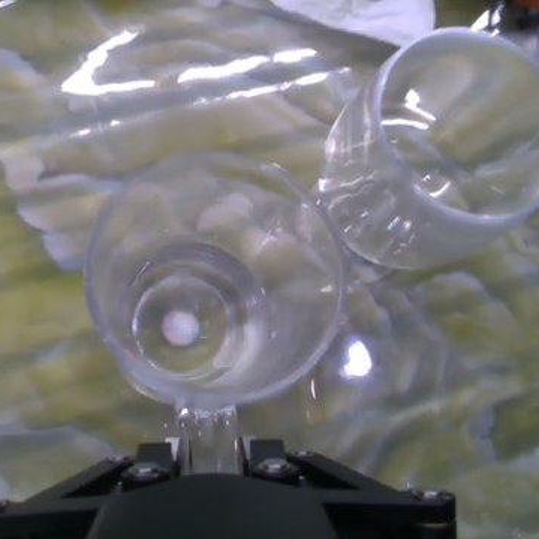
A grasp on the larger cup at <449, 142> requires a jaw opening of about 10.5 centimeters.
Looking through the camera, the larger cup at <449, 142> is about 34.0 centimeters away.
